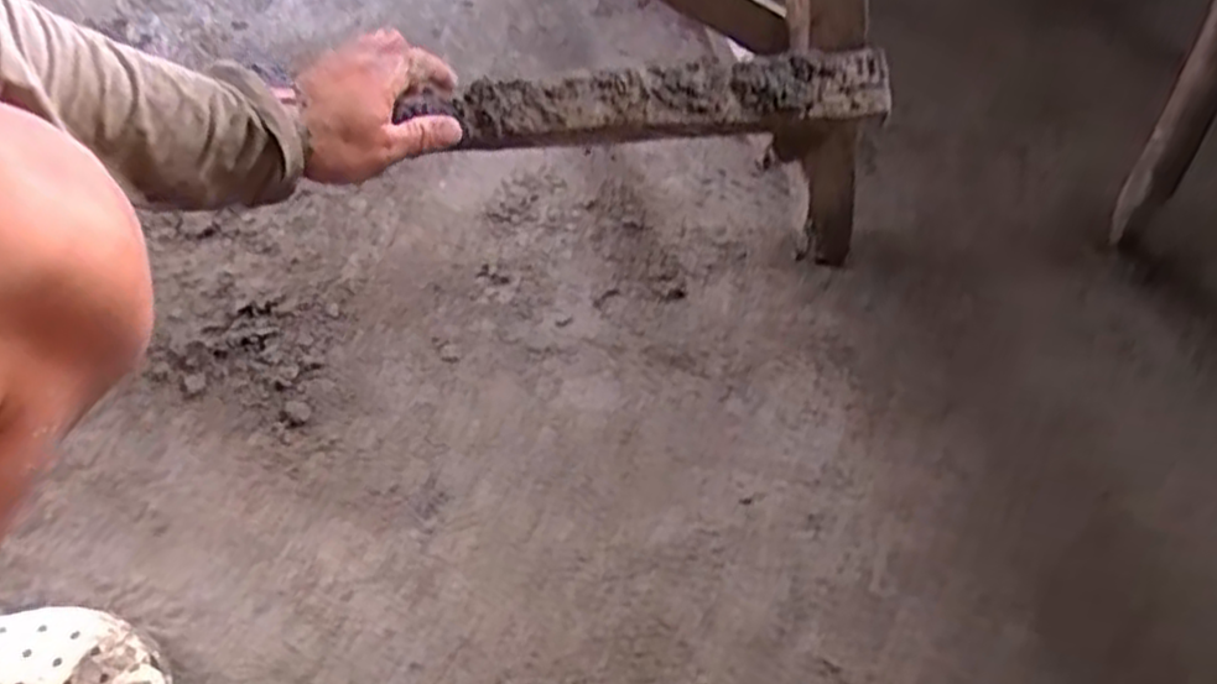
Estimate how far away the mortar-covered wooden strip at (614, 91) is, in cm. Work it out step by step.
Endpoints: (395, 119), (887, 78)
Real size: about 38.0 cm
Size in pixels = sqrt((887 - 395)^2 + (119 - 78)^2) = 494 px
Focal length: about 910 px
Depth = focal length * real size / size in pixels = 910 * 38.0 / 494 = 70.0 cm
